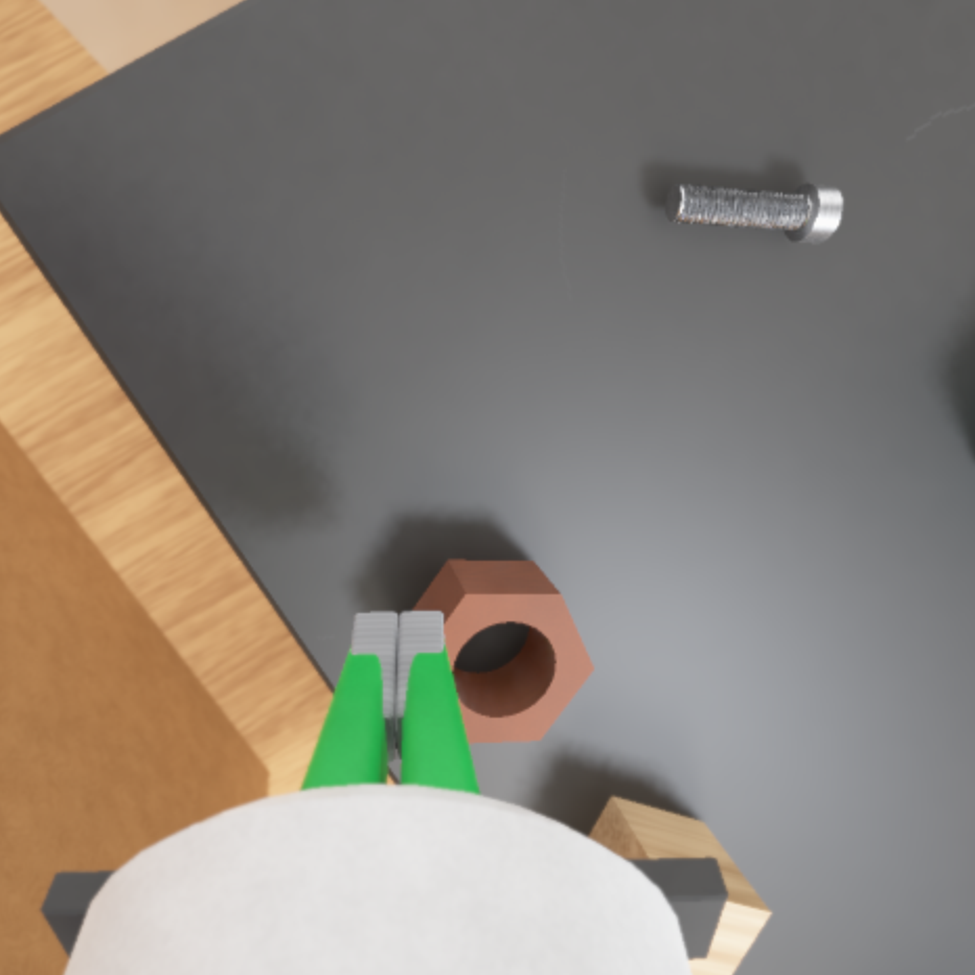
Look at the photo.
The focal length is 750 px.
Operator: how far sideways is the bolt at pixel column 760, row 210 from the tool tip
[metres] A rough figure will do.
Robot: The off-center distance of the bolt at pixel column 760, row 210 from the gripper centerline is 0.08 metres right.
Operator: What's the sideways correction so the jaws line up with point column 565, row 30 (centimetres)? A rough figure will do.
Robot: Centering the tool tip on point column 565, row 30 calls for a sideways translation of 3 centimetres right.
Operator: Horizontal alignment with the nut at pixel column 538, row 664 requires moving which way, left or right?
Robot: The lateral correction needed for the nut at pixel column 538, row 664 is to the right.
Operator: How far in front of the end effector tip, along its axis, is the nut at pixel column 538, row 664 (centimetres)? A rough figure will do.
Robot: Measured along the approach axis, the fingertips are short of the nut at pixel column 538, row 664 by 2 centimetres.
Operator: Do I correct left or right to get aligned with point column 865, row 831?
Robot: Relative to the gripper, point column 865, row 831 is on the right.
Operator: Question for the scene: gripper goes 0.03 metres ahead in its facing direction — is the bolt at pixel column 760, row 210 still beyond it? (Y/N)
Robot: Y
